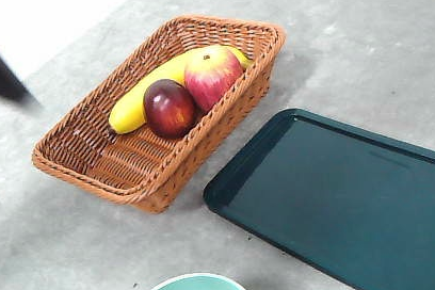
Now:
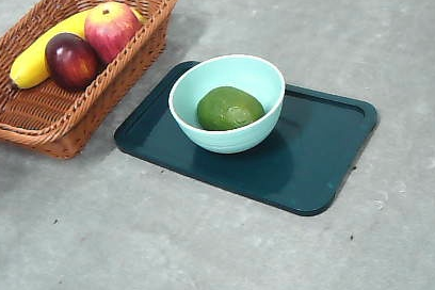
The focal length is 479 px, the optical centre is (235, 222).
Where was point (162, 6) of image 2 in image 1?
[267, 49]
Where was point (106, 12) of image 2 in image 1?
[206, 57]
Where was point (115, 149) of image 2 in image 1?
[204, 207]
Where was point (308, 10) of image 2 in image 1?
out of view
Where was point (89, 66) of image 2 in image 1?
[185, 115]
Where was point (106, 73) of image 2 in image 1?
[199, 126]
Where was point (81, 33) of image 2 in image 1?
[181, 79]
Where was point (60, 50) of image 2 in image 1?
[157, 98]
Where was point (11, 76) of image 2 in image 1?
[110, 121]
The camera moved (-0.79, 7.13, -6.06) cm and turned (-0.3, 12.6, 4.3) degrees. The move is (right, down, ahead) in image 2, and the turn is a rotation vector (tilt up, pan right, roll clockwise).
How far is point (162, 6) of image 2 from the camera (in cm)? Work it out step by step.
Match in image 1: (267, 49)
Lens distortion: small
With the camera's turn undone = (267, 49) rotated by (0.3, -12.6, -4.3) degrees = (148, 46)
Disparity in y = 46 - 6 = 40 px
Pixels from centre = 46 - 222 = -176 px
Depth = (focal length * move down - pixels from centre * move ahead) / disparity = (479 * 7.13 - (-176) * (-6.06)) / 40 = (3415.27 - 1066.56) / 40 = 2348.71 / 40 = 58.7 cm
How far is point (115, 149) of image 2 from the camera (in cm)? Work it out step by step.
Match in image 1: (204, 207)
Lens distortion: small
With the camera's turn undone = (204, 207) rotated by (0.3, -12.6, -4.3) degrees = (94, 210)
Disparity in y = 210 - 149 = 61 px
Pixels from centre = 210 - 222 = -12 px
Depth = (focal length * move down - pixels from centre * move ahead) / disparity = (479 * 7.13 - (-12) * (-6.06)) / 61 = (3415.27 - 72.72) / 61 = 3342.55 / 61 = 54.8 cm
